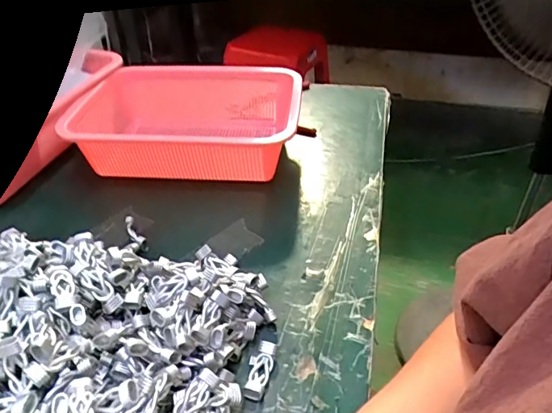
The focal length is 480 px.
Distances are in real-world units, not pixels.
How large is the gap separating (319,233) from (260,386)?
0.180 m

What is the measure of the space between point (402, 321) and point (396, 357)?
0.100m

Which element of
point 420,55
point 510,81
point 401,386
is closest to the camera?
point 401,386

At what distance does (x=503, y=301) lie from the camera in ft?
0.760

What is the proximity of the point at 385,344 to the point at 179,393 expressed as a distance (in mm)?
1058

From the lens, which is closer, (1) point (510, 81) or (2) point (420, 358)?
(2) point (420, 358)

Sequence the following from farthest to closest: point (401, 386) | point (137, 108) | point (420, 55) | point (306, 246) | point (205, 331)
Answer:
point (420, 55)
point (137, 108)
point (306, 246)
point (205, 331)
point (401, 386)

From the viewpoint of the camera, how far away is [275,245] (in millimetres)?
478

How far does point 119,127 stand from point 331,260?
0.349 m

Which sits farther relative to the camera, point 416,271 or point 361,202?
point 416,271

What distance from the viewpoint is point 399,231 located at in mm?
1535

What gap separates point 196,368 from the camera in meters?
0.342

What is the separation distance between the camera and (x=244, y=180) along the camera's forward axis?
544mm

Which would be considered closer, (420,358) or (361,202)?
(420,358)

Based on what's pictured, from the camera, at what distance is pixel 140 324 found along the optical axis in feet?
1.121

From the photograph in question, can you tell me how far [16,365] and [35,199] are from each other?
276 millimetres

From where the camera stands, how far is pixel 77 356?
0.316m

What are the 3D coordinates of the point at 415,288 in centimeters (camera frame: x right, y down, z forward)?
(41.2, 24.2, 141.0)

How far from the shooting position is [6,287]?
34.0cm

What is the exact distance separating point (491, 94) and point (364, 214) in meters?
2.165

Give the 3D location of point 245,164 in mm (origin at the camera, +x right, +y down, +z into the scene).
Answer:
(-33, -46, 519)

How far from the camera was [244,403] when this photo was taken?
1.122 feet

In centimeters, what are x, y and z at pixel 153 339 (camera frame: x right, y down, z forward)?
(-8.9, 9.7, 34.7)
